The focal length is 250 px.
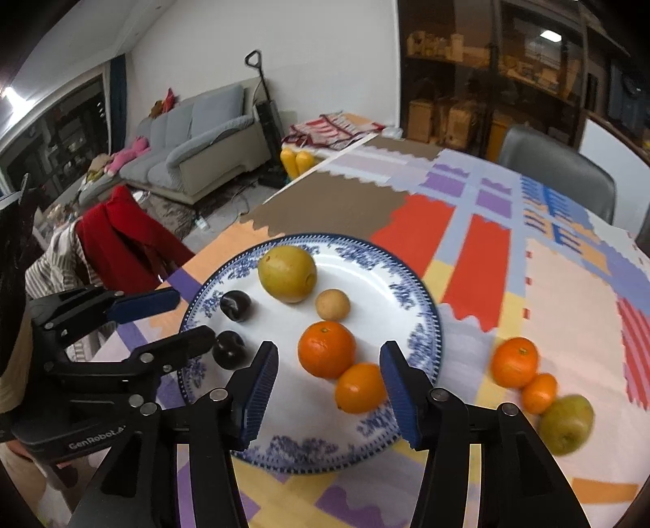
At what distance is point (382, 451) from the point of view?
12.5 cm

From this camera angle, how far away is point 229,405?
0.235ft

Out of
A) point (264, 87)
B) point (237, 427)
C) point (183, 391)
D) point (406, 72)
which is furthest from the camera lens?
point (264, 87)

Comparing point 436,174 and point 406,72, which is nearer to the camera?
point 436,174

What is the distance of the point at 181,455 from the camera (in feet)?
0.436

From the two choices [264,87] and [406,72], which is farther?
[264,87]

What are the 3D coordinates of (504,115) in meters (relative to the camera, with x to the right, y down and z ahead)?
(0.819, -0.765, 0.759)

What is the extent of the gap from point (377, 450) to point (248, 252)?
8.45 inches

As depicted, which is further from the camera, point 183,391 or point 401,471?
point 183,391

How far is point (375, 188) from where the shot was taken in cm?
34.6

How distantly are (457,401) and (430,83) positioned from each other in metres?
1.338

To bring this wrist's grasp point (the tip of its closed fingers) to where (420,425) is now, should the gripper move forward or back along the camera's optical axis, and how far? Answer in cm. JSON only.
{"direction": "back", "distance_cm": 6.3}

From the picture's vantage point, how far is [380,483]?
12.0 centimetres

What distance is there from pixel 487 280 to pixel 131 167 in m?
3.308

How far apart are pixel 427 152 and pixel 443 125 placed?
0.808 m

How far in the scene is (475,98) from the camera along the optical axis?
788 mm

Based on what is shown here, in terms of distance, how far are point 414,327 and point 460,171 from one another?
1.179ft

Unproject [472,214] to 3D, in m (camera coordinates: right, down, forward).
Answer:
(0.196, -0.089, 0.295)

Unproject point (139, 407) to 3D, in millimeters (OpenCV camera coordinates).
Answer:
(-68, 46, 61)

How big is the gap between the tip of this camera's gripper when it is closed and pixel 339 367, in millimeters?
31

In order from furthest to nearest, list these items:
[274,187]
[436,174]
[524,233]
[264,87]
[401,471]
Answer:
1. [274,187]
2. [264,87]
3. [436,174]
4. [524,233]
5. [401,471]

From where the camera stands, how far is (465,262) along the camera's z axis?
0.238m

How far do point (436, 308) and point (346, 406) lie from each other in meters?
0.105

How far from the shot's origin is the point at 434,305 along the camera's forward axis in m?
0.191

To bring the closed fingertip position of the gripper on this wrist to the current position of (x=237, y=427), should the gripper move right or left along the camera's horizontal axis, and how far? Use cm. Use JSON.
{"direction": "left", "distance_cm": 3.0}

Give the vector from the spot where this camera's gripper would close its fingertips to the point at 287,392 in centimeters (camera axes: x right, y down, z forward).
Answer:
(-3.1, 4.4, 3.6)

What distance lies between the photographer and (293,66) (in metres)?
1.262
